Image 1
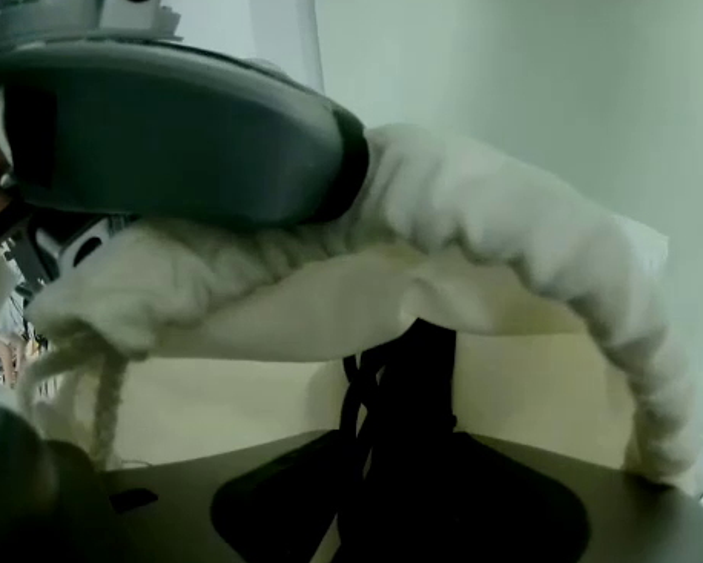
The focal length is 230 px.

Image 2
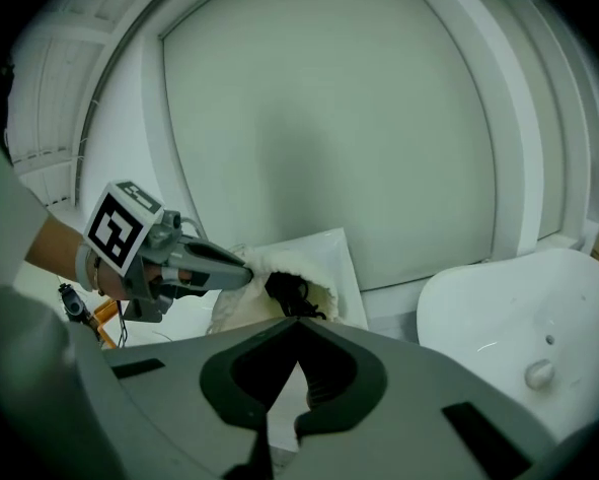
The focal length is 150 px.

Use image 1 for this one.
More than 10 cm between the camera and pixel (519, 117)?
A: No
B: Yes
B: Yes
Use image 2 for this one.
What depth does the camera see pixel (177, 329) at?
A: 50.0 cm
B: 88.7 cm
A: 50.0 cm
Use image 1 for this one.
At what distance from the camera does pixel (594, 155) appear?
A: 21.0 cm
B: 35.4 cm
A: 21.0 cm
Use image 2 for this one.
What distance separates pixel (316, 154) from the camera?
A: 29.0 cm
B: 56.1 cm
B: 56.1 cm
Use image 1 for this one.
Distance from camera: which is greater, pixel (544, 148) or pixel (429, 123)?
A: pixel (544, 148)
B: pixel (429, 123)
B: pixel (429, 123)
